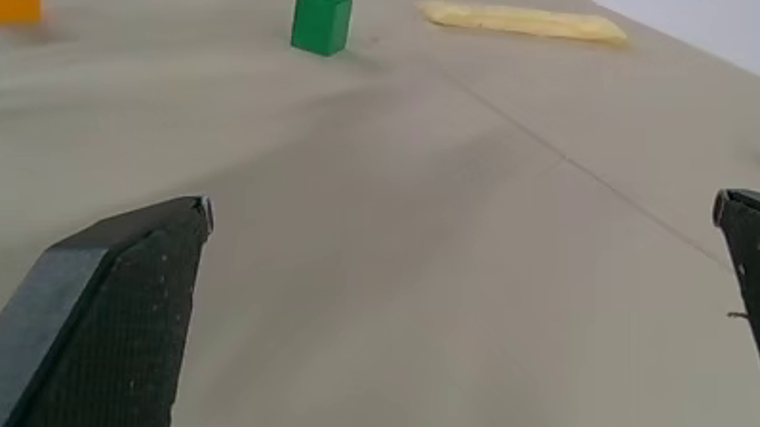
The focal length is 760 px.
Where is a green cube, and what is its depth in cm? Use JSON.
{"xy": [322, 14], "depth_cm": 51.9}
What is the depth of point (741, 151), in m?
0.509
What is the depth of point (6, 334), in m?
0.064
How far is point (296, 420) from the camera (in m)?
0.213
